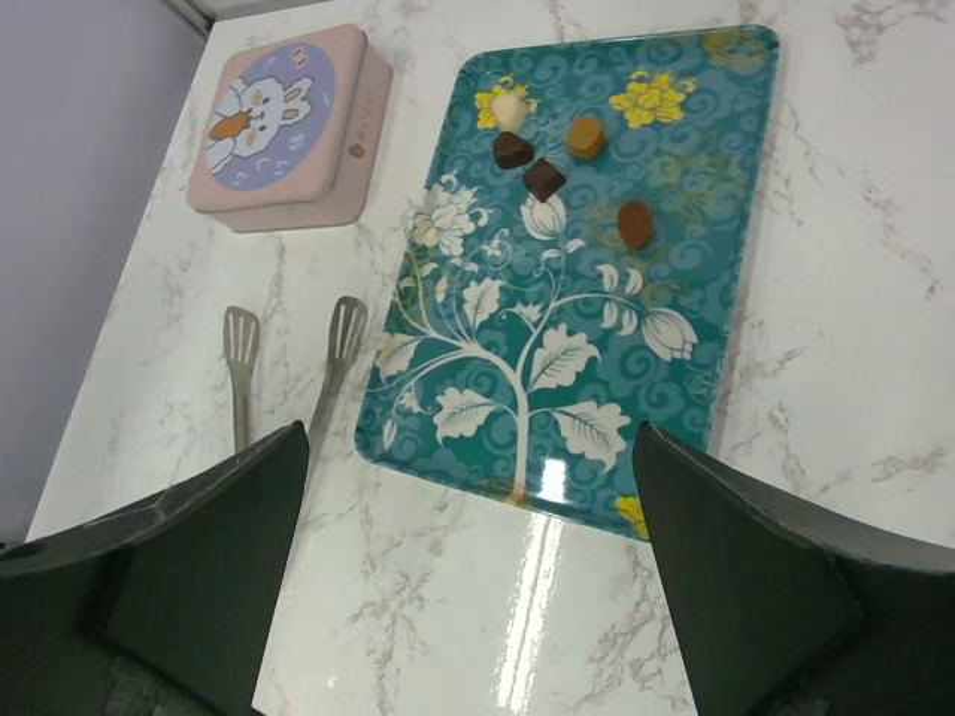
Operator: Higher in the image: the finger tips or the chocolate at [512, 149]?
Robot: The chocolate at [512, 149].
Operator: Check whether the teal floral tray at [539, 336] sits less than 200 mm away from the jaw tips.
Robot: No.
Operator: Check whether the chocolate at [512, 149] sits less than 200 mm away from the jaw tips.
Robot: No.
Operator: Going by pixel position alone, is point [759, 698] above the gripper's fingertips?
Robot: No.
